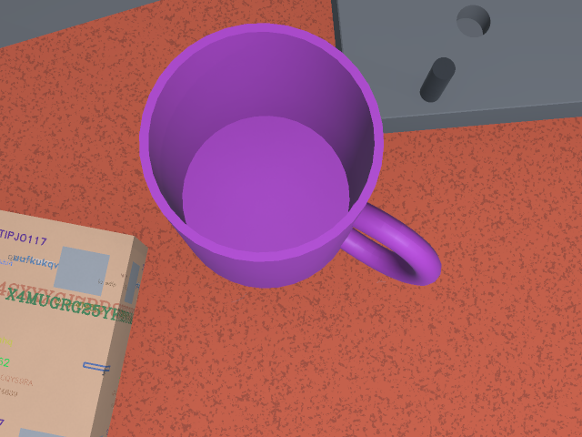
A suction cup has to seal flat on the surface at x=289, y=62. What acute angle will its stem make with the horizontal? 0°
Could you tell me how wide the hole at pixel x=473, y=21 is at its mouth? 15 mm
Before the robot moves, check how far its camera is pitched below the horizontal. 81°
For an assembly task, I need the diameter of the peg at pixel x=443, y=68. 9 mm
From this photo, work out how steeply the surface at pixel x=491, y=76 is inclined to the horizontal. 0°
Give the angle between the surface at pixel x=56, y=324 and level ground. 0°
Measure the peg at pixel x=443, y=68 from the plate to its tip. 32 mm
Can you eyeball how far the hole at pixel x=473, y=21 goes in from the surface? 15 mm
